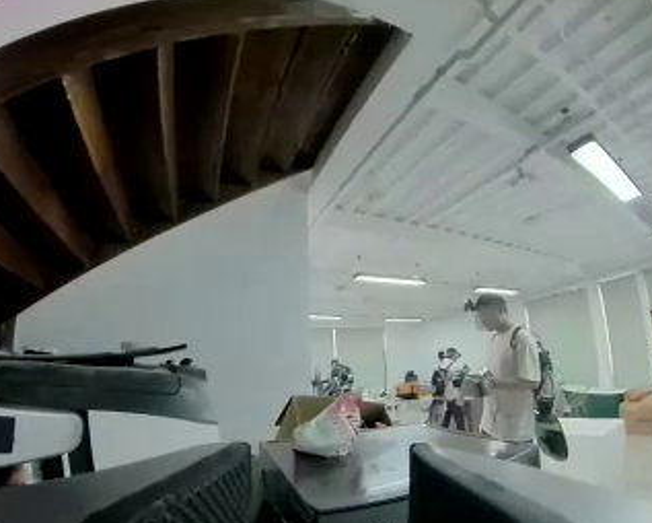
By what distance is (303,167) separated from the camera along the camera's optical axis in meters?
2.351

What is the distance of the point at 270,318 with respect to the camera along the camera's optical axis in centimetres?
203.5

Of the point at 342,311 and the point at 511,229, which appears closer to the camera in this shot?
the point at 511,229

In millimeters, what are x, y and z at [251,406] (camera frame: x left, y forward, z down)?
(472, 1821, 917)

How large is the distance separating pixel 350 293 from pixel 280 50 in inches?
160.33

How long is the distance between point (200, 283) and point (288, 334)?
2.227ft

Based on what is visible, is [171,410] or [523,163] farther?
[523,163]

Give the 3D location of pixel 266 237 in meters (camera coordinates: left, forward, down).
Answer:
(0.418, 2.167, -0.169)

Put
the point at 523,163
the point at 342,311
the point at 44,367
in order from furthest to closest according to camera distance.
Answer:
the point at 342,311 → the point at 523,163 → the point at 44,367

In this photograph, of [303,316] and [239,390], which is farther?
[303,316]

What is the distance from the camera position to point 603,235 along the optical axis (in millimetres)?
3623

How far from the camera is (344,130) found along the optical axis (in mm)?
1854

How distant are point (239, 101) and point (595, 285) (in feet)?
20.543

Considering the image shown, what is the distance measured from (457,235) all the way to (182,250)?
3217 millimetres

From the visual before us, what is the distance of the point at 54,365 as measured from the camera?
17.58 inches

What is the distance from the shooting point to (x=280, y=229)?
7.338 ft

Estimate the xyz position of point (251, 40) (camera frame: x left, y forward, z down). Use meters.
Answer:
(0.291, 1.104, -0.889)

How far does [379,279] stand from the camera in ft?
15.008

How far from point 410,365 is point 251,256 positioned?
3.657 metres

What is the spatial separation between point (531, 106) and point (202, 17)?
2065 mm

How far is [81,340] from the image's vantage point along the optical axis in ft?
4.905

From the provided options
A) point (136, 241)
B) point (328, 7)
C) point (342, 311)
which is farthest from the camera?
point (342, 311)

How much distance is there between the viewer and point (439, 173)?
8.652 feet
